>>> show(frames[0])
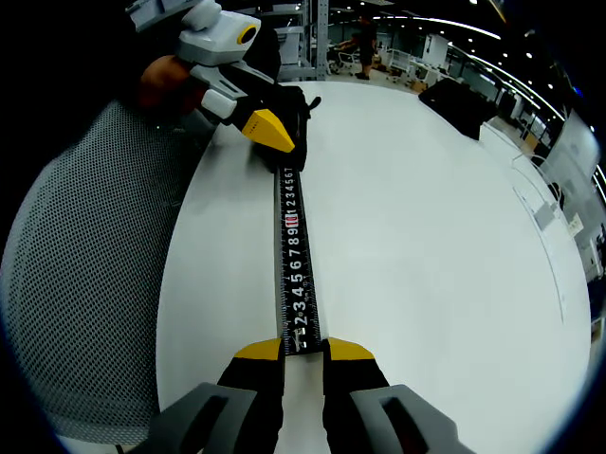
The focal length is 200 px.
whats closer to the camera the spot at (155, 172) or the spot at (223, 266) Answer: spot at (223, 266)
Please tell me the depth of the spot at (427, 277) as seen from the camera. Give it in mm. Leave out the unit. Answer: 145
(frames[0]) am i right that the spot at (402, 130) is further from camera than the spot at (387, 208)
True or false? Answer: True
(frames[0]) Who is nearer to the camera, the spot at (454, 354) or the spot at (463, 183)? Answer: spot at (454, 354)
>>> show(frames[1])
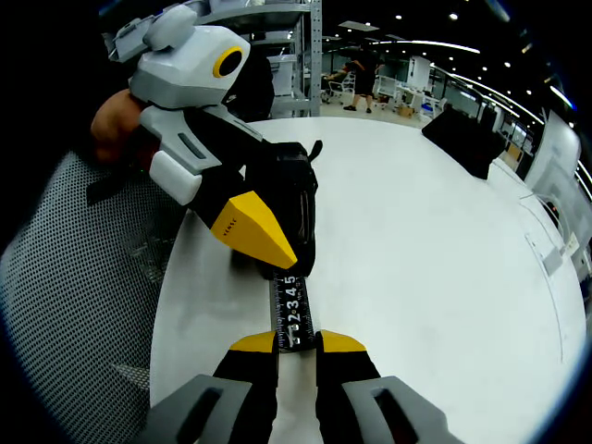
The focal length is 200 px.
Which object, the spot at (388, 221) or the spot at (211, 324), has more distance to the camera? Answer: spot at (388, 221)
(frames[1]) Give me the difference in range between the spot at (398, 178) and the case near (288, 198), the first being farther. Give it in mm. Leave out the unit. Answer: 132
